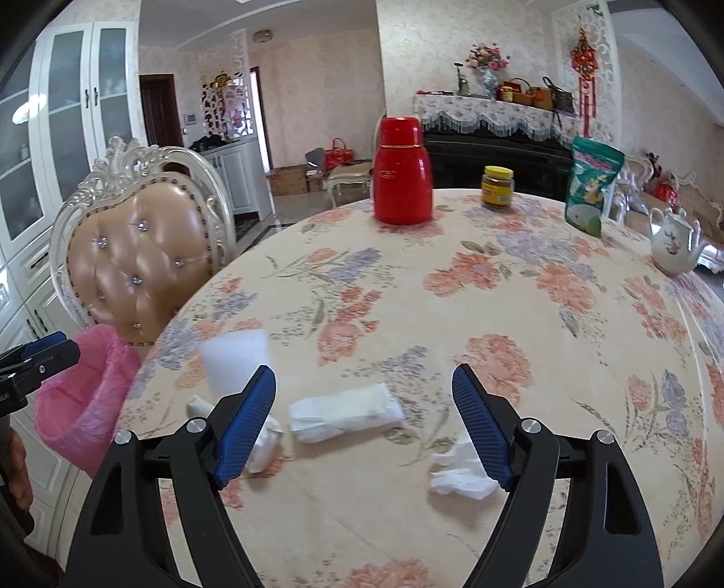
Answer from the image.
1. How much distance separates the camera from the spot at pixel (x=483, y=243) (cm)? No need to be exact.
Its depth is about 50 cm.
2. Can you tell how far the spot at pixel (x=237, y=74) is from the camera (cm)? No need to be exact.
I'd say 216 cm.
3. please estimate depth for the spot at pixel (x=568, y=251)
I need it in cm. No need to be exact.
The depth is 46 cm.
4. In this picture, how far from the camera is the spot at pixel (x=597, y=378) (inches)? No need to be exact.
Maybe 9 in.
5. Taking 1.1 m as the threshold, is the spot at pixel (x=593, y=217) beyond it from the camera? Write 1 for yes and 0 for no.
0
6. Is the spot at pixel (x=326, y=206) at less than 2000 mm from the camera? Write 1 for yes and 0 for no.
0
